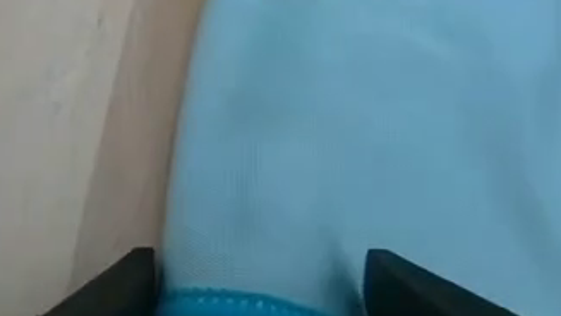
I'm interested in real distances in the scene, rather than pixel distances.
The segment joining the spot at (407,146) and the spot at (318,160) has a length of 26 mm.
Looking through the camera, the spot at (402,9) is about 151 mm away.
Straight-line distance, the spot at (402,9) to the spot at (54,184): 100 mm.
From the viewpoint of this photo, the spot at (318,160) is 125 mm away.
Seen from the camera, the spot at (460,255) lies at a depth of 138 mm.
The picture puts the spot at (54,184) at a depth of 98 mm.
